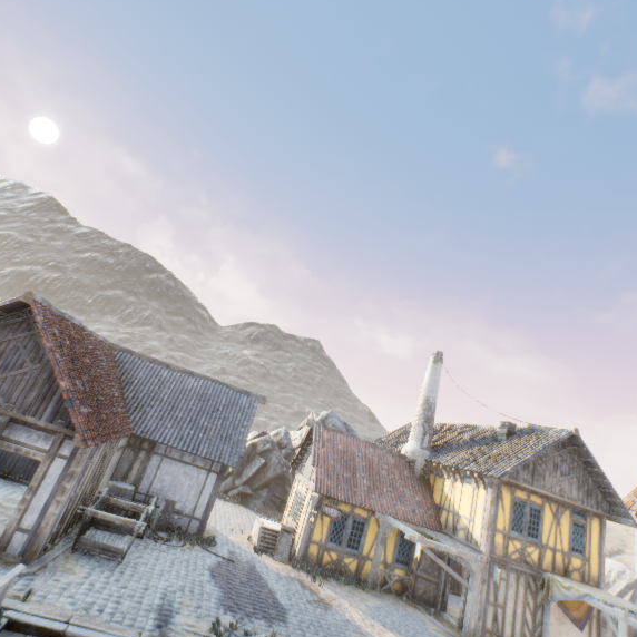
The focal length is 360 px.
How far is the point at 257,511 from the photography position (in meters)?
22.3

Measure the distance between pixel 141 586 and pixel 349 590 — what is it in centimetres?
866

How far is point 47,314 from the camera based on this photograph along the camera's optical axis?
976 cm

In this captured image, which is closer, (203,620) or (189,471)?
(203,620)

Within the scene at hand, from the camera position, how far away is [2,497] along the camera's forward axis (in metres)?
11.8

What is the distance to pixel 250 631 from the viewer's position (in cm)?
938

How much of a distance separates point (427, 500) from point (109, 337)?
7568cm

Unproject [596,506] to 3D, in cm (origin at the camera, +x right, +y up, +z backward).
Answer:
(1213, -821, -1625)

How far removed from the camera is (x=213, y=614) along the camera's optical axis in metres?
9.57

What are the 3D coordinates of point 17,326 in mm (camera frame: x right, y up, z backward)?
(-8271, -239, -9562)

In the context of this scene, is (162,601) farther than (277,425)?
No

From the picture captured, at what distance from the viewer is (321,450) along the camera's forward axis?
1776 centimetres

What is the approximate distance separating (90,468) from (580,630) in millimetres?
19199

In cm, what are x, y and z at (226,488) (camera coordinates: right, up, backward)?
(-604, -1109, -2352)

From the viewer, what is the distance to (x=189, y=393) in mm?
16345

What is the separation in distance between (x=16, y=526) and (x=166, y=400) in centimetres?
699

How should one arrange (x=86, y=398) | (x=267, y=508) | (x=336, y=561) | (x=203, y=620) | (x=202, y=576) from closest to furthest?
1. (x=203, y=620)
2. (x=86, y=398)
3. (x=202, y=576)
4. (x=336, y=561)
5. (x=267, y=508)

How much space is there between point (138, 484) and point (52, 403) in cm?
652

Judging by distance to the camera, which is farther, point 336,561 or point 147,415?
point 336,561

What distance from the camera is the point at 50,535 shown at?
923 centimetres

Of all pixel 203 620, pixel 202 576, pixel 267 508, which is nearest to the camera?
pixel 203 620

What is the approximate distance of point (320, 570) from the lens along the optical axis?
1528 centimetres

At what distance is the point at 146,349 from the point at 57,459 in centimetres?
7340
